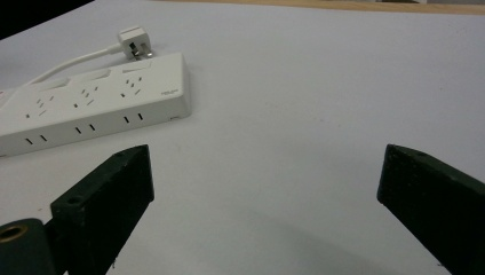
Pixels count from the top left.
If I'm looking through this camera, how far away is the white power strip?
220 mm
